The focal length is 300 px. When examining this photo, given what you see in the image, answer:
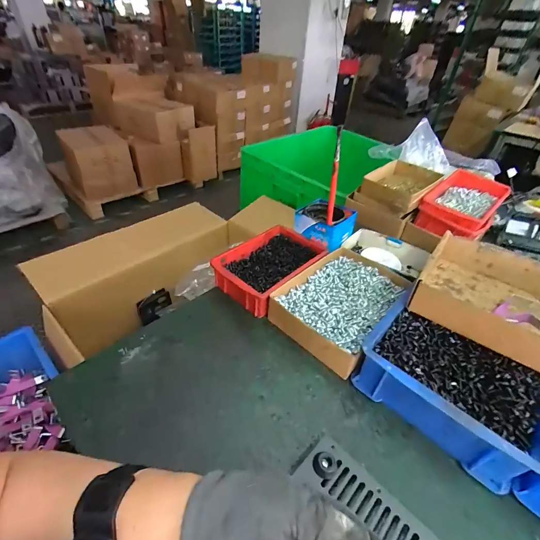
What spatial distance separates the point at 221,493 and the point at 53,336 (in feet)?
2.077

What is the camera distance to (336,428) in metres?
0.381

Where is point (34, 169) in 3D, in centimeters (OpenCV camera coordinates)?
(-160.2, -68.8, 205.6)

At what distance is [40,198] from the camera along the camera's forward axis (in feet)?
6.886

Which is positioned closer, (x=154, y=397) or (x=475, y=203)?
(x=154, y=397)

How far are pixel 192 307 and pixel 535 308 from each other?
0.528 m

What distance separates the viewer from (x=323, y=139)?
135.2 cm

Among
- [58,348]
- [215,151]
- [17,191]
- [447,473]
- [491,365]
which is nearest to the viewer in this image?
[447,473]

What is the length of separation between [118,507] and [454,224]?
29.40 inches

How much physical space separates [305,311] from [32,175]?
92.81 inches

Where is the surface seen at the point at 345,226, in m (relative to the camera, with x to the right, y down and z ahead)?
(0.153, -0.088, 0.611)

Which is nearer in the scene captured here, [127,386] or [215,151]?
[127,386]

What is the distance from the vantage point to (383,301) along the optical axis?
52.0 cm

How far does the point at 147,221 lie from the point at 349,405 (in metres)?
0.799

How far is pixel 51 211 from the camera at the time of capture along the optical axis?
2.153 meters

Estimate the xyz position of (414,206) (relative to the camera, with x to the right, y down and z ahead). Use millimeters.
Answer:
(342, -151, 713)

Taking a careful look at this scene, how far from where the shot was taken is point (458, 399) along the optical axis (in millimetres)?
362

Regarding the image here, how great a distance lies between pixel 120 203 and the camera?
2413 mm

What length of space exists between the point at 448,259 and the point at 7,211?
2508 millimetres

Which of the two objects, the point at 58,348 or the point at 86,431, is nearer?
the point at 86,431

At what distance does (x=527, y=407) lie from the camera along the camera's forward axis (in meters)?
0.352

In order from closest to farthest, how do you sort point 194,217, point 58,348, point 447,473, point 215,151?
point 447,473, point 58,348, point 194,217, point 215,151

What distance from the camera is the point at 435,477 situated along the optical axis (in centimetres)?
34.6
